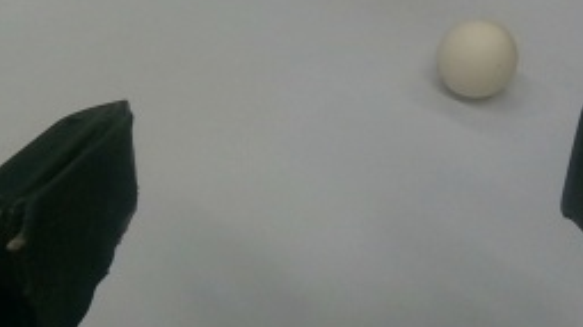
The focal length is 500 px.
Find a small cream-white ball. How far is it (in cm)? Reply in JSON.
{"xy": [476, 49], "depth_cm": 24.3}
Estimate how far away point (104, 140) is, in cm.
7.3
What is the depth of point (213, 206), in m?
0.214
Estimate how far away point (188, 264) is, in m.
0.194
